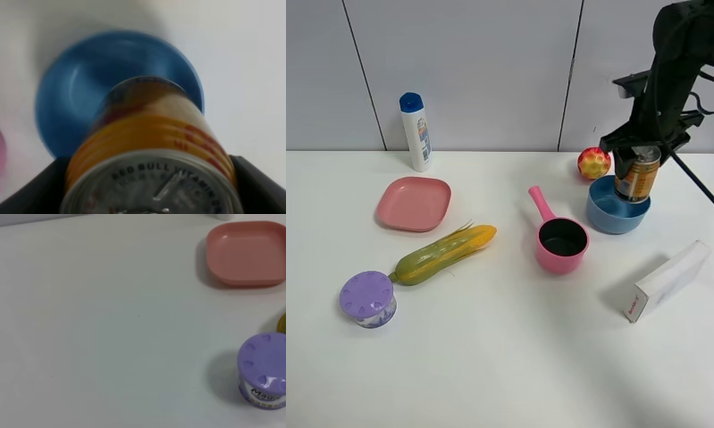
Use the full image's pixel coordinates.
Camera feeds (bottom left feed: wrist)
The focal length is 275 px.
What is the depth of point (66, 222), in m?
0.663
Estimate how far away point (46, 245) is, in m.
0.620
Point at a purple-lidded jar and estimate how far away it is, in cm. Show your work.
Location: (273, 367)
Edge pixels: (275, 332), (275, 409)
Apparent size = 409 − 332 = 77 px
Actual size ≈ 9.4 cm
Depth = focal length × actual size ÷ apparent size = 275 × 9.4 ÷ 77 = 33.6 cm
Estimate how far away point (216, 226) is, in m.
0.592
